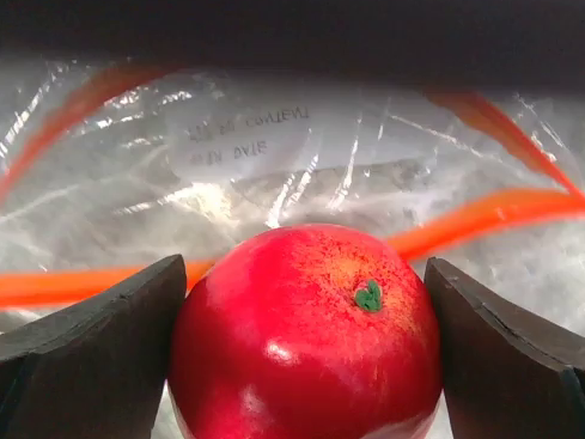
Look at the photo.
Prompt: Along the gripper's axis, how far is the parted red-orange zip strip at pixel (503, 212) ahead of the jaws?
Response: 2.4 centimetres.

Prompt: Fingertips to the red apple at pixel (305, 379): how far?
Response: It's 5.7 centimetres.

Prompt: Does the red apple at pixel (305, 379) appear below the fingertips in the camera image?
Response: Yes.

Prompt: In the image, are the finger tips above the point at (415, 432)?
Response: Yes.

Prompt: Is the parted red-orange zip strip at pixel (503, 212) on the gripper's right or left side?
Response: From what I can see, right.

